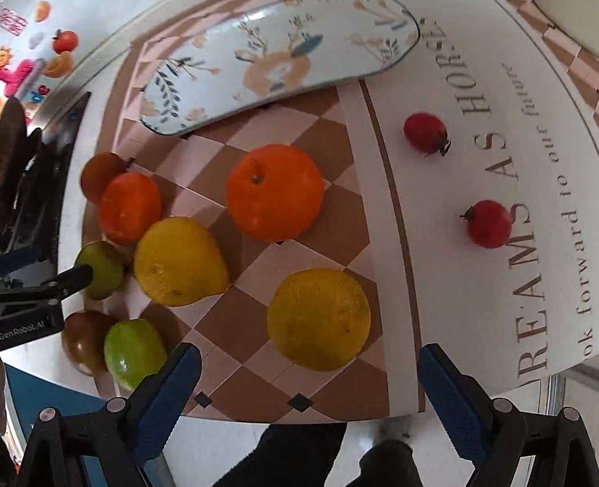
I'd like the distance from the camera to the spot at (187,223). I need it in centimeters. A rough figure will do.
17 cm
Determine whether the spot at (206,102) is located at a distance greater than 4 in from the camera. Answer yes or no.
yes
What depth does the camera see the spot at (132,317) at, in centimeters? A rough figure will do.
23 cm
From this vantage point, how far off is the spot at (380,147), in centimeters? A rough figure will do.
19 cm
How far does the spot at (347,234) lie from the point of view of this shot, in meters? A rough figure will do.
0.19 m
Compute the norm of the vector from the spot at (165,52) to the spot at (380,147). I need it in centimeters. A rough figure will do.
34 cm
